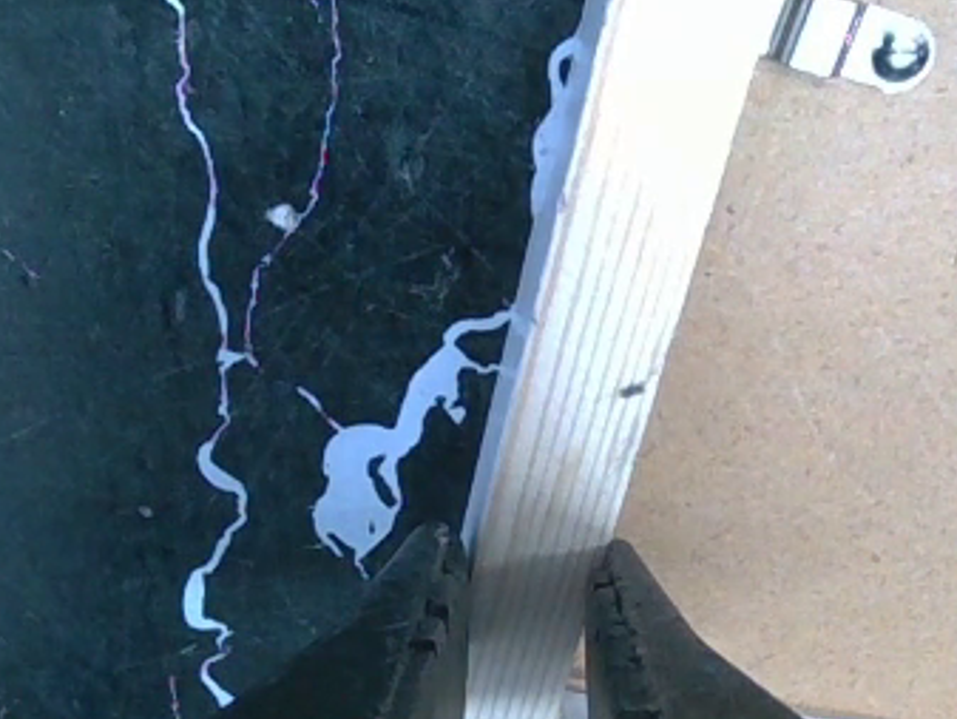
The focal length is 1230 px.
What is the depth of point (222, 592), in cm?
16.9
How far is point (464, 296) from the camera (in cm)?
14.9
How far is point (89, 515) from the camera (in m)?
0.162
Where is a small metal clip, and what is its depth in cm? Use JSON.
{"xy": [839, 35], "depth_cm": 13.1}
